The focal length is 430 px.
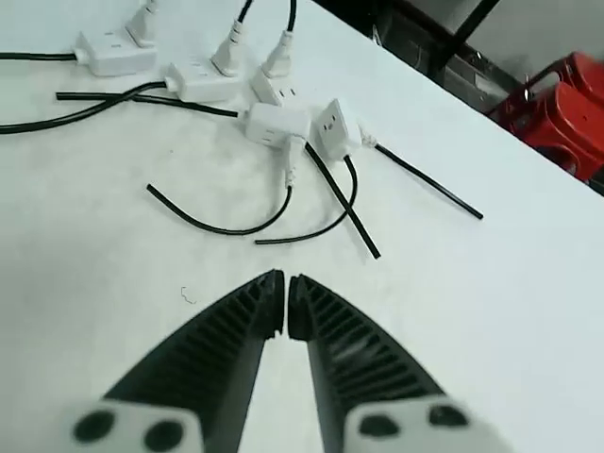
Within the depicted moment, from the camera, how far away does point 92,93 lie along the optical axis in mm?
305

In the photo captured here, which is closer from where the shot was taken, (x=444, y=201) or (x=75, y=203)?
(x=75, y=203)

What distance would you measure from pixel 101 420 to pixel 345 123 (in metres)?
0.303

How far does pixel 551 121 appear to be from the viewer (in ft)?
3.758

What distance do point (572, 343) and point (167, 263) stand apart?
0.351 meters

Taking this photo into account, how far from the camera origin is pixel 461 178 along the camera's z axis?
0.434m

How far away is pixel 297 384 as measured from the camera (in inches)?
10.48

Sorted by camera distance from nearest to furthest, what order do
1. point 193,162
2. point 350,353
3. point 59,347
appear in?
point 350,353, point 59,347, point 193,162

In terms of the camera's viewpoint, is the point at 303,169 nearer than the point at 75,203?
No

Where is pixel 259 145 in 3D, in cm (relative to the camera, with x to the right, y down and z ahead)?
(-3.0, -6.1, 34.9)

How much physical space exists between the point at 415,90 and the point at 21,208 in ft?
1.311

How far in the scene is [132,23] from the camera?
1.083 ft

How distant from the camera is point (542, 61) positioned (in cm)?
151.5

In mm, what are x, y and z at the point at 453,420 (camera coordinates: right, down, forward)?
(27, 34, 74)

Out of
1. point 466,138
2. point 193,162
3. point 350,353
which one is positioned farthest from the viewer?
point 466,138

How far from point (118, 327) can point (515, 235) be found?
0.366 meters

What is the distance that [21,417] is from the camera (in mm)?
204

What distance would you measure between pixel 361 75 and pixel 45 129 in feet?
1.005

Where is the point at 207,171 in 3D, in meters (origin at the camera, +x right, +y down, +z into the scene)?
(-0.066, -0.037, 0.318)

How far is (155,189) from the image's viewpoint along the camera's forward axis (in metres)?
0.284

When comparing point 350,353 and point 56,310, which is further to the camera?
point 56,310

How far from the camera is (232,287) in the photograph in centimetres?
28.0

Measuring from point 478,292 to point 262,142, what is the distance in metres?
0.220
